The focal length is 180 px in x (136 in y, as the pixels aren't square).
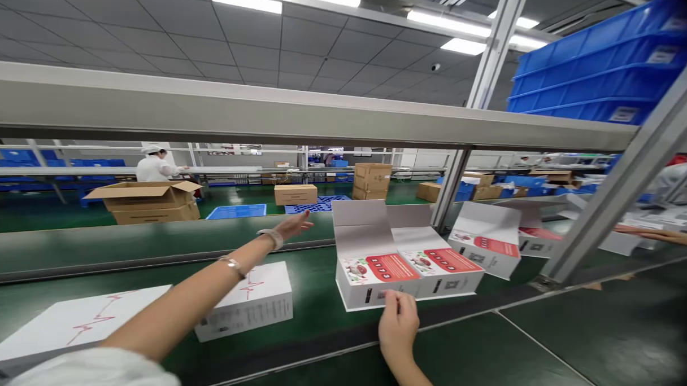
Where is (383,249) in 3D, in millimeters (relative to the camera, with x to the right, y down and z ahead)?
(105, 201, 484)

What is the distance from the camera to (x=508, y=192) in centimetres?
508.7

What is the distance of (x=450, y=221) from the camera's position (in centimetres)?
79.9

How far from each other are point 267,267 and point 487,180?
5.052 meters

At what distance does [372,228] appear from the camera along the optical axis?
1.620 ft

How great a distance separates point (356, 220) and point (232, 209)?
136.8cm

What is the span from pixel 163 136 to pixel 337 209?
387mm

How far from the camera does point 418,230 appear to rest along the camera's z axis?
585mm

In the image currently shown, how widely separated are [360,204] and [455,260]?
30.0cm

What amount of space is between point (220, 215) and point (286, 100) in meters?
1.580

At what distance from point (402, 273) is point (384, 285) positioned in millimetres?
57

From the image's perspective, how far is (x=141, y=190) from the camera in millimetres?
1491

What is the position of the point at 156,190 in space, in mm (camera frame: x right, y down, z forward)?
(-1862, -28, 1528)

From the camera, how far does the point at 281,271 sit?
1.183 feet

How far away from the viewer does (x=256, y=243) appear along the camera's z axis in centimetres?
28.9

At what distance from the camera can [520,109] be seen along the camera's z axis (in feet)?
1.617

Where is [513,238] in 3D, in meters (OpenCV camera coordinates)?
(0.534, 0.194, 0.623)

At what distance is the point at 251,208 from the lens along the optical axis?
58.30 inches
